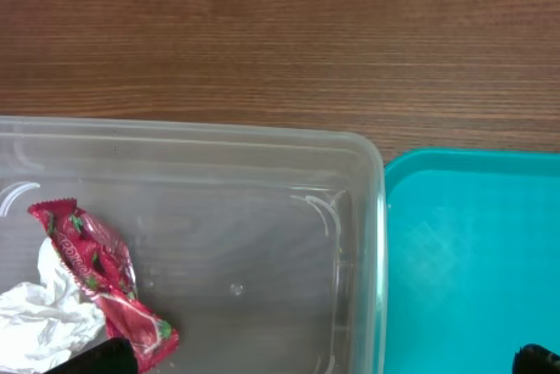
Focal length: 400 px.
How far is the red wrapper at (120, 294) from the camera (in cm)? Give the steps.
Actual span ≈ 12.9 cm
Edges: (59, 199), (161, 358)
Span in the image = √((161 - 59)² + (358 - 199)²) = 189 px
Distance from the camera = focal length · actual span / span in the image = 400 · 12.9 / 189 = 27.3 cm
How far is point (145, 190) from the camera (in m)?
0.32
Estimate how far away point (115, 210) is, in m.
0.32
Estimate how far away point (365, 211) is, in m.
0.21
